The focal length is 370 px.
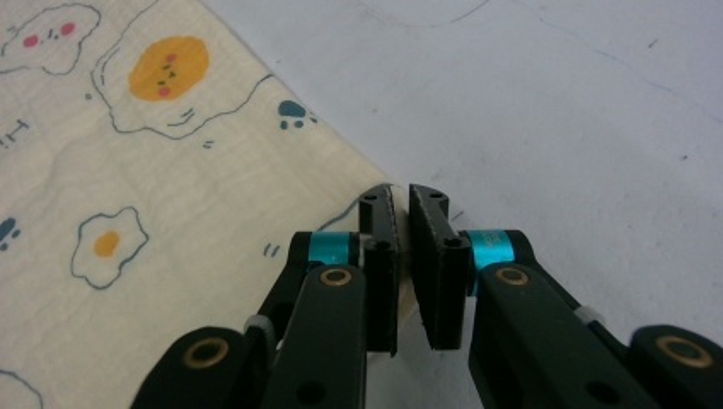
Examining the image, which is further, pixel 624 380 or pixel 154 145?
pixel 154 145

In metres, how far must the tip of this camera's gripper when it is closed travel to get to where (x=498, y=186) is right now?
0.035

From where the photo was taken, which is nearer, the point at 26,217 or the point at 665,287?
the point at 665,287

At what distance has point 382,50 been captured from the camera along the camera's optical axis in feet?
0.471

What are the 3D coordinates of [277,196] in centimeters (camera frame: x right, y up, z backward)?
(-2.9, 0.2, -12.7)

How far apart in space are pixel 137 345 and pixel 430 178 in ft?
0.351

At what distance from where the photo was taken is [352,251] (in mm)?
83

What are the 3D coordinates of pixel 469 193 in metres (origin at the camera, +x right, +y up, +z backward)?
(0.034, 0.003, -0.114)

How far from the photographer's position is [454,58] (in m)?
0.135

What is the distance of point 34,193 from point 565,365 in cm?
19.3

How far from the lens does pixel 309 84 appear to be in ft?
0.473

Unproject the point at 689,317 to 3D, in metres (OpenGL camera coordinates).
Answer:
(0.081, -0.028, -0.091)

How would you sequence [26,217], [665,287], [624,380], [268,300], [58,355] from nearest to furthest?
1. [624,380]
2. [268,300]
3. [665,287]
4. [58,355]
5. [26,217]

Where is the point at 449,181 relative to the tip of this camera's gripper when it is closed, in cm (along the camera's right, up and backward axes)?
(1.9, 1.4, -0.5)

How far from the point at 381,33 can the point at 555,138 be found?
7.8cm

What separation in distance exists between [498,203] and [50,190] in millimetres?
173

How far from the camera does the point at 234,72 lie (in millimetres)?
154

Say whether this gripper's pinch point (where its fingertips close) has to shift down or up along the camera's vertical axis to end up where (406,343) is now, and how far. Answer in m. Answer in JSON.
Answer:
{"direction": "down", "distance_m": 0.032}

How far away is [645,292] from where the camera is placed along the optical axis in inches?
3.72

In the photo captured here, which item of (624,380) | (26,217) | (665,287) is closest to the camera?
(624,380)

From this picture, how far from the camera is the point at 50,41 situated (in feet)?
0.629

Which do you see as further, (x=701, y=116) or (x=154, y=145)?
(x=154, y=145)

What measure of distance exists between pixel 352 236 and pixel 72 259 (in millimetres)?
115

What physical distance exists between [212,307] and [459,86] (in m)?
0.111

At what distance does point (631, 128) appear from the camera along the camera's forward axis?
0.112 m

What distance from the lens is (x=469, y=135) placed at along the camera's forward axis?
122mm

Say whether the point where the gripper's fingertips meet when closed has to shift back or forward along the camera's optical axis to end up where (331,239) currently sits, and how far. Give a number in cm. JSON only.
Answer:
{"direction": "back", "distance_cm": 2.7}
